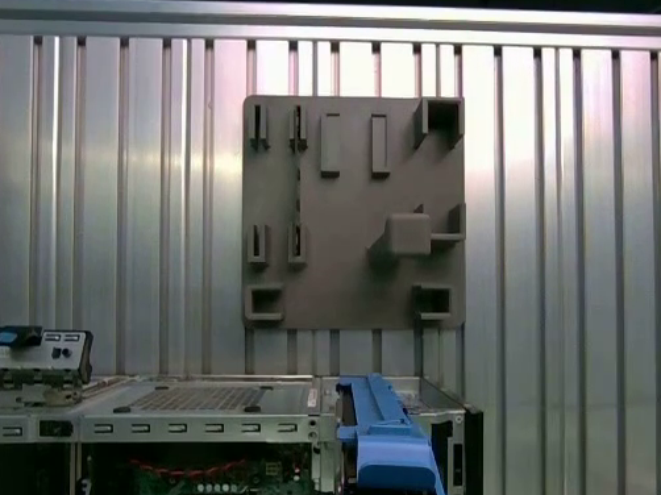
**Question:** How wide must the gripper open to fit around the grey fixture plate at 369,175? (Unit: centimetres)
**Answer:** 20.1 centimetres.

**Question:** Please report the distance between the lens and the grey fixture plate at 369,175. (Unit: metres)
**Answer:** 0.484 metres.

